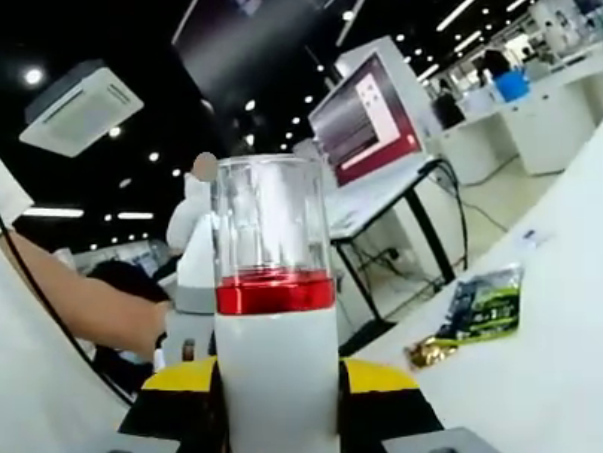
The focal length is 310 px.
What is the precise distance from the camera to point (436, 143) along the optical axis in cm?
365.4

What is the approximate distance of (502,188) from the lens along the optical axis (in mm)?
2673

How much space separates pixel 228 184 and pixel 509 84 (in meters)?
3.16

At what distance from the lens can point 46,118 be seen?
1.70m

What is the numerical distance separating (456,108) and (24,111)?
13.682 feet

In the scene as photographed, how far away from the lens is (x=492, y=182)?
3021 mm

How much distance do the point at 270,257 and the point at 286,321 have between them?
18 millimetres

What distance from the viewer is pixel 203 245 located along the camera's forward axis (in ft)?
0.59

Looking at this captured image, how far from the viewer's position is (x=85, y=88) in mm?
1749

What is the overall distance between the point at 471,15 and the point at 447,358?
6.09 meters

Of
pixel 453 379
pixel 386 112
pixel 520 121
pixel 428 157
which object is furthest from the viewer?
pixel 520 121

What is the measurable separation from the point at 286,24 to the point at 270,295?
2.176 ft

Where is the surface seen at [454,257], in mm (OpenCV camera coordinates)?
(1075, 213, 2014)

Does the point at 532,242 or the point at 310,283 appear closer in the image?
the point at 310,283

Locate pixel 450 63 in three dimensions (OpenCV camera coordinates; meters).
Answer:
(2.553, -2.714, 4.365)

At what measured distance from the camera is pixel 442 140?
11.028 ft

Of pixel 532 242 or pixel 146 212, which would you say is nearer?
pixel 532 242

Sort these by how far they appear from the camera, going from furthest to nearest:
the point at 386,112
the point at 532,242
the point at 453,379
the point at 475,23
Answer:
the point at 475,23 → the point at 386,112 → the point at 532,242 → the point at 453,379

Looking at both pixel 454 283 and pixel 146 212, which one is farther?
pixel 146 212

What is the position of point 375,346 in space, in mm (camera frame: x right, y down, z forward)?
(112, 177, 434)

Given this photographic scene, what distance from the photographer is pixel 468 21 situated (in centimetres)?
409.1

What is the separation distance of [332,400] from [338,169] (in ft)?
2.49

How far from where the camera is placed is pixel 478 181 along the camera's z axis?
10.583 feet
